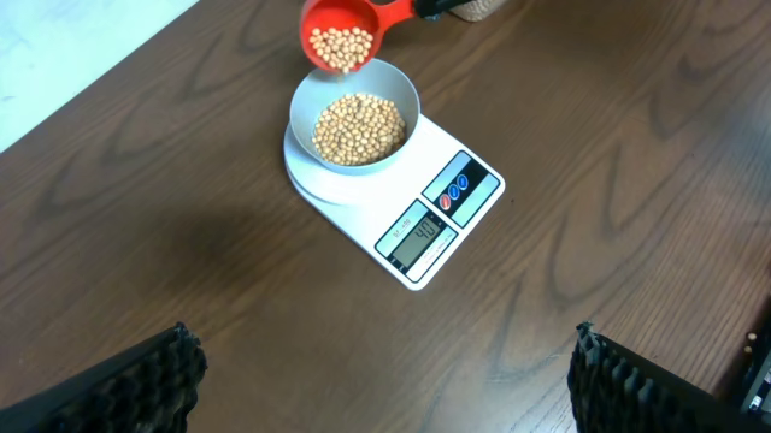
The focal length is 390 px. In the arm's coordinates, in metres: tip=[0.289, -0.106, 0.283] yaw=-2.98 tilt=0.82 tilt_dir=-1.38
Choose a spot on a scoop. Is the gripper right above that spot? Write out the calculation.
Scoop: pixel (340, 33)
Going straight down, the gripper lands at: (394, 362)
Gap right in the image: about -0.044 m
Gap up in the image: about 0.252 m
Image right, in the arm's axes = (cos(yaw), sin(yaw)) = (cos(-2.98), sin(-2.98)) = (-0.987, -0.161)
Image up, in the arm's axes = (-sin(yaw), cos(yaw)) = (0.161, -0.987)
Move = gap right * image right + gap up * image up = -0.044 * (-0.987, -0.161) + 0.252 * (0.161, -0.987) = (0.084, -0.242) m
Target = tip + move = (0.289, -0.106) + (0.084, -0.242) = (0.373, -0.348) m
Distance to move = sqrt(0.084^2 + (-0.242)^2) = 0.256 m
Lined up (within 0.02 m)? 0.256 >= 0.02, so no
